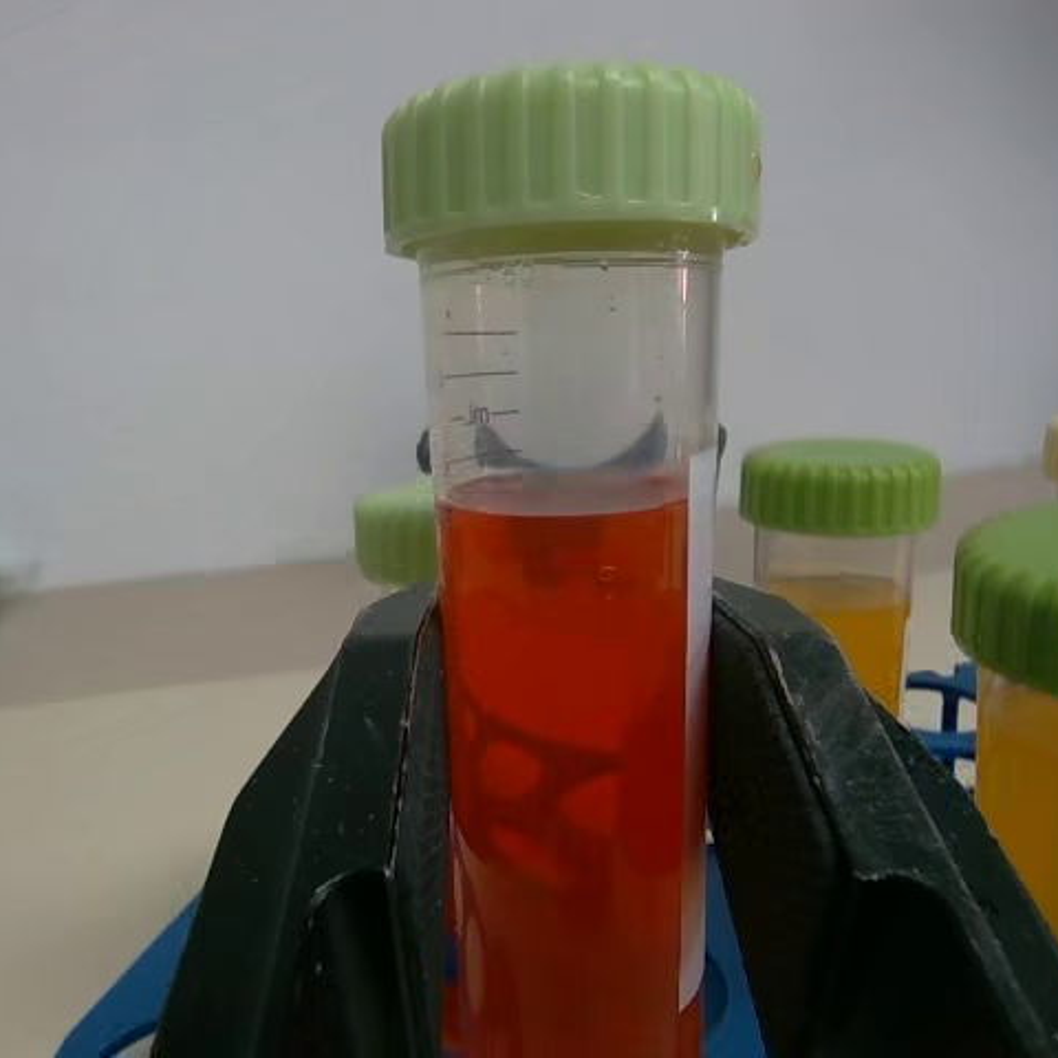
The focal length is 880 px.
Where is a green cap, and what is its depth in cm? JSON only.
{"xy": [823, 486], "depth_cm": 15.3}
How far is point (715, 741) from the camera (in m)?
0.083
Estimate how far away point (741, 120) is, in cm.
6.8
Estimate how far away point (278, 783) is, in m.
0.064
